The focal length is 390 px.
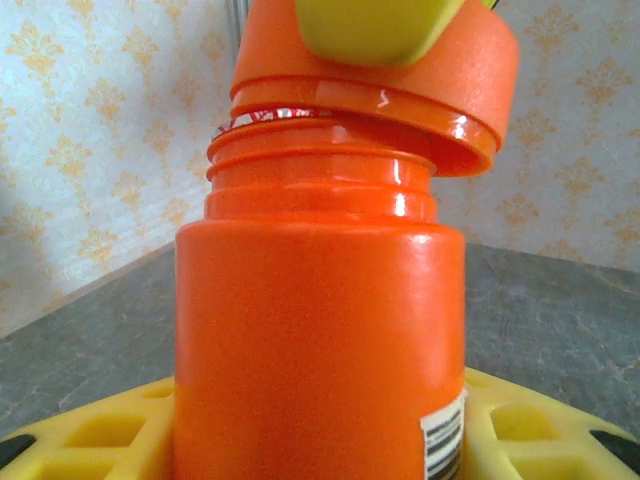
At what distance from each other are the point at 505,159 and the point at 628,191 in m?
0.158

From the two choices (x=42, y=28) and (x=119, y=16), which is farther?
(x=119, y=16)

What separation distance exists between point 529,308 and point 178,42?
618 mm

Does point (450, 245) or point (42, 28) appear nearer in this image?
point (450, 245)

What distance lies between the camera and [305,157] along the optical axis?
0.182 ft

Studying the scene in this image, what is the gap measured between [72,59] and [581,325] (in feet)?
2.166

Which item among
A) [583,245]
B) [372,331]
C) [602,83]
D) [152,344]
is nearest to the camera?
[372,331]

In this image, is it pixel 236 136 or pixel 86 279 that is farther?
pixel 86 279

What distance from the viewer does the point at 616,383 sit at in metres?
0.332

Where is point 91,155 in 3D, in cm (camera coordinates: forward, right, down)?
(52.3, -30.0, -11.4)

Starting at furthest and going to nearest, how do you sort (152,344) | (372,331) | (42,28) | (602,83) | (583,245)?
1. (583,245)
2. (602,83)
3. (42,28)
4. (152,344)
5. (372,331)

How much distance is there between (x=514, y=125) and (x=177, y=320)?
1.993ft

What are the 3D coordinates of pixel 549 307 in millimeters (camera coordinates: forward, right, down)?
(432, 260, 74)

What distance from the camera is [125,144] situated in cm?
56.2

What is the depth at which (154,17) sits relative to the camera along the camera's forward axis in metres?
0.566

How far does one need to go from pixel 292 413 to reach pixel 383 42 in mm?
49

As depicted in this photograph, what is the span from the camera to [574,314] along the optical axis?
0.419m

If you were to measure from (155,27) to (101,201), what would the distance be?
0.266 meters

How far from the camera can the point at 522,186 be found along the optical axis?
0.580 meters

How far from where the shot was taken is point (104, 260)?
0.562m

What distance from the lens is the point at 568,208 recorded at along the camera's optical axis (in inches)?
22.07

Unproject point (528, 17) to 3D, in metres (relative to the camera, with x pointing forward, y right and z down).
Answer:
(0.502, 0.275, -0.288)

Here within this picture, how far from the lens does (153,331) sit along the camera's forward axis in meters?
0.426
